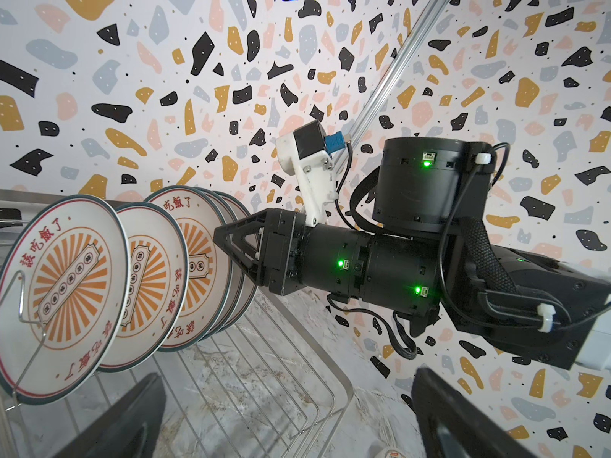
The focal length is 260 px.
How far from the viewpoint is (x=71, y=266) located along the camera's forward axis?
240mm

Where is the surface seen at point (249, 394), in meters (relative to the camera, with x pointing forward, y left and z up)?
(0.367, 0.084, -0.231)

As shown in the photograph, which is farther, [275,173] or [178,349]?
[275,173]

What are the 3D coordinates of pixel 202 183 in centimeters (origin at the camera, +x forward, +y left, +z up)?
(55.4, 22.9, 9.3)

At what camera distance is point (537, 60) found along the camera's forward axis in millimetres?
628

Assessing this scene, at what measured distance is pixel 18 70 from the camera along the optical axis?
296mm

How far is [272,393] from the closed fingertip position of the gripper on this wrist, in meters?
0.364

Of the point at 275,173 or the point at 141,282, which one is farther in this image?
the point at 275,173

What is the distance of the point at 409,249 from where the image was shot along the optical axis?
8.01 inches

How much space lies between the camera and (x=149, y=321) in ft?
0.873

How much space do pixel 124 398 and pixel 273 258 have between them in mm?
146

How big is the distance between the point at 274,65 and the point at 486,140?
524 millimetres

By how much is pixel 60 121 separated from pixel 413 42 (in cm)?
80.2

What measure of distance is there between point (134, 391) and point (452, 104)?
2.707 feet

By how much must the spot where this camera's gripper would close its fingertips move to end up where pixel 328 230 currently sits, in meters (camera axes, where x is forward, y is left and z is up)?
(0.138, -0.027, 0.053)

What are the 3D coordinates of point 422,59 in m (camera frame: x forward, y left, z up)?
(0.733, -0.310, 0.422)

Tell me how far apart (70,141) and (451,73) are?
0.832 meters

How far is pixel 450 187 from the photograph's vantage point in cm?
18.4

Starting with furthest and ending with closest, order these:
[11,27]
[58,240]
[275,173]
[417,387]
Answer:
[275,173], [11,27], [58,240], [417,387]

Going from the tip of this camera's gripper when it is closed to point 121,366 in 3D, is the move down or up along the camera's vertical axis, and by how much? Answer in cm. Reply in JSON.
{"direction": "down", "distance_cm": 7.9}

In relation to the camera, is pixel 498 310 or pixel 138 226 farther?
pixel 138 226

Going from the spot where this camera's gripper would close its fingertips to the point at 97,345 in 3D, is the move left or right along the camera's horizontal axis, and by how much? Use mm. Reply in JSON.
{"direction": "left", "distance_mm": 172}

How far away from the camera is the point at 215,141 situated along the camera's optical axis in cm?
52.1

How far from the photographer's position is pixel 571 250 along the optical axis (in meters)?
0.569

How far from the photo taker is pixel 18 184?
1.139 feet

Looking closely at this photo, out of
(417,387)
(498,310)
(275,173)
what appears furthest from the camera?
(275,173)

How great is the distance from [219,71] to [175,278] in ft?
1.182
